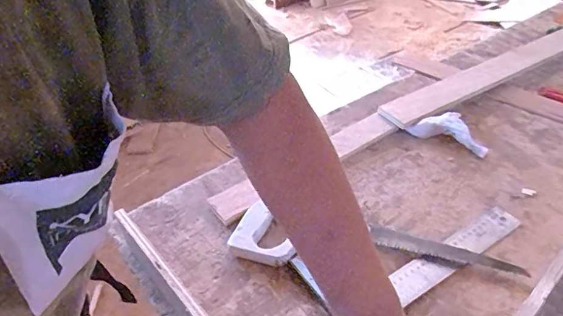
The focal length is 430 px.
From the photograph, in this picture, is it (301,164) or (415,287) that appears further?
(415,287)

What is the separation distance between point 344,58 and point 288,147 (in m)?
2.436

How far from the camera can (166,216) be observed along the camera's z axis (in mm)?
622

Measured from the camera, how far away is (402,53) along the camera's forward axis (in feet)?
8.999

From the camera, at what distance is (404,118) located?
0.742 metres

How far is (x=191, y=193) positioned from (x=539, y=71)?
0.757 meters

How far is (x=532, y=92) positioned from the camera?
2.745 feet

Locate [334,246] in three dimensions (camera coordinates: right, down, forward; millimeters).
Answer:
(44, 74, 365)

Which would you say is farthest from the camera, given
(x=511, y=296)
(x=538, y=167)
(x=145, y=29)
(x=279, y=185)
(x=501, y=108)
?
(x=501, y=108)

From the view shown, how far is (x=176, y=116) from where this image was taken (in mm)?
350

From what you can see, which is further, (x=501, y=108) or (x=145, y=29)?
(x=501, y=108)

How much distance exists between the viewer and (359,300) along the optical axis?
364 mm

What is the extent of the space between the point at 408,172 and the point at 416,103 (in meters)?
0.176

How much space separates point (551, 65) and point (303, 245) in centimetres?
81.6

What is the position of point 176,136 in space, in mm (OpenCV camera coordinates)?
(-491, -101, 2030)

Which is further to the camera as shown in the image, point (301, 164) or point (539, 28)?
point (539, 28)

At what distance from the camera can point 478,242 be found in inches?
22.26

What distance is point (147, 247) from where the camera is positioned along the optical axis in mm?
502

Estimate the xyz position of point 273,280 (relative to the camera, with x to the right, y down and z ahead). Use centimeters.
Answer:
(-0.9, 15.0, 53.1)

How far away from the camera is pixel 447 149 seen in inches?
28.14

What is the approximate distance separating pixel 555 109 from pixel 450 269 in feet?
1.481

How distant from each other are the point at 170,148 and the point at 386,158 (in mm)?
1492

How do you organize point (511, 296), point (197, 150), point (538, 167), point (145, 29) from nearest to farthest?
point (145, 29) < point (511, 296) < point (538, 167) < point (197, 150)
